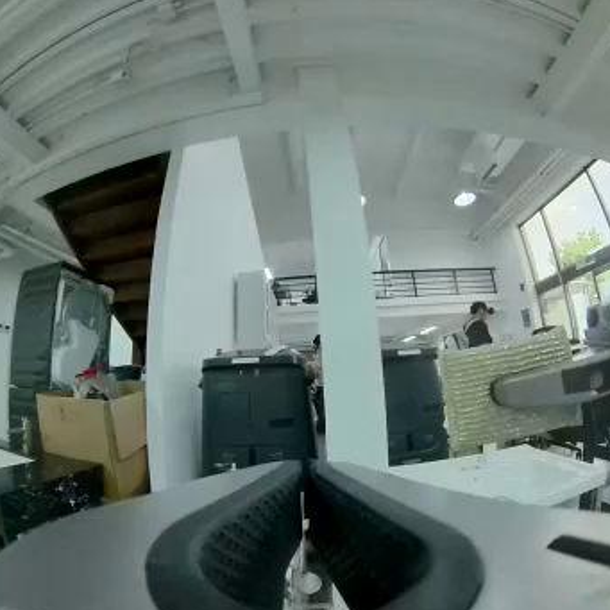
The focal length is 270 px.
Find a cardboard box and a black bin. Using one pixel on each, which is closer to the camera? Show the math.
Cardboard box: pixel (79, 428), depth ≈ 99.5 cm
Black bin: pixel (254, 399), depth ≈ 130.3 cm
Depths: 99.5 < 130.3
Closer to the camera: cardboard box
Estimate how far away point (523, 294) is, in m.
6.06
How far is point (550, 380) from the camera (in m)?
0.16
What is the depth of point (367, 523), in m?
0.07
